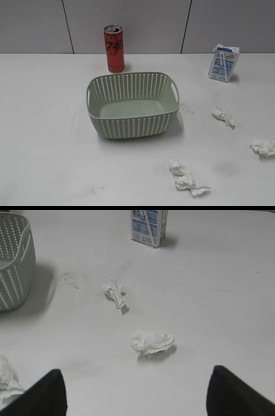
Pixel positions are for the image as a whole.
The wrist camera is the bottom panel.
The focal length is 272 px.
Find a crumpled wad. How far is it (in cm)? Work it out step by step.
Location: (152, 343)
Edge pixels: (131, 342), (169, 347)
Size in the image = √((169 - 131)² + (347 - 342)²) = 38 px
Physical size ≈ 5.2 cm
Depth = focal length × physical size / size in the image = 272 × 5.2 / 38 = 37.2 cm
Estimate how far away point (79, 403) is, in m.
0.349
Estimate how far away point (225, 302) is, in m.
0.452
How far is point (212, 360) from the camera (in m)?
0.385
